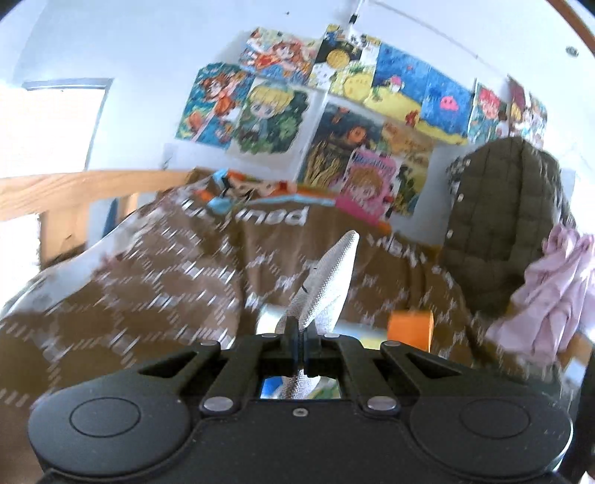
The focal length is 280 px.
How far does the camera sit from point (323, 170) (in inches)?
43.17

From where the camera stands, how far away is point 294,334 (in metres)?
0.113

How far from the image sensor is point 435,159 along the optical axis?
110.0cm

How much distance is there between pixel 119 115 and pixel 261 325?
1.235 m

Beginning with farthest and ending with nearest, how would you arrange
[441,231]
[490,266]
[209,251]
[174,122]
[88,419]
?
[441,231] > [174,122] > [490,266] > [209,251] > [88,419]

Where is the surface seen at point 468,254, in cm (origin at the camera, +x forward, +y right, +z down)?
(83.4, 57.6, -0.8)

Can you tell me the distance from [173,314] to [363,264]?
464 mm

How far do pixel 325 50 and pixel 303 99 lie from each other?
0.889 ft

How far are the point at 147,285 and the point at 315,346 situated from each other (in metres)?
0.328

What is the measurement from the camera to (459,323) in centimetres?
59.8

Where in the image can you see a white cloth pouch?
[327, 283]

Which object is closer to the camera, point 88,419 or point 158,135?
point 88,419

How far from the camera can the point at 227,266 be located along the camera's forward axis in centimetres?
52.8

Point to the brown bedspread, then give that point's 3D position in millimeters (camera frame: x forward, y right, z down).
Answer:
[167, 268], at (399, -208, 19)

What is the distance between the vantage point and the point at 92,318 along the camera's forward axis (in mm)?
228

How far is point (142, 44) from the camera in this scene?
2.898ft

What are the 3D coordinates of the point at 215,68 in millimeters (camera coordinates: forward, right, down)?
(957, -371, -811)

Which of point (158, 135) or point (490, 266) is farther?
point (158, 135)

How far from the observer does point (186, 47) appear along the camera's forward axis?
916 millimetres
